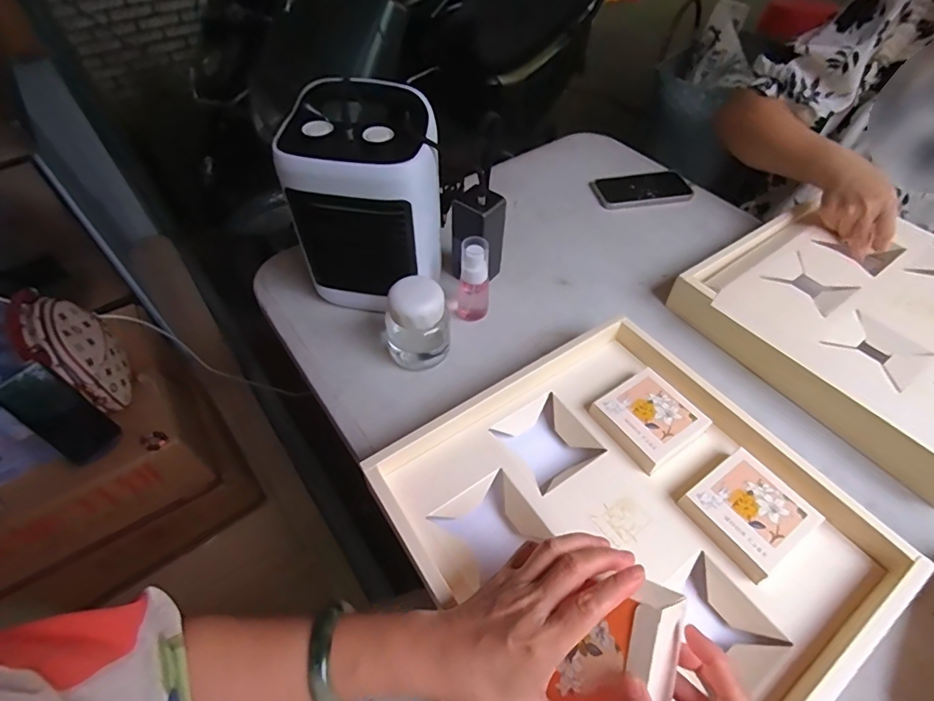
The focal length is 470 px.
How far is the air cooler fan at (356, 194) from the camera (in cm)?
56.2
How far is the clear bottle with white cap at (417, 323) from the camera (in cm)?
54.6
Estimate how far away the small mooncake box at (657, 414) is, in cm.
47.7
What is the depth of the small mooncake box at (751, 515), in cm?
41.8
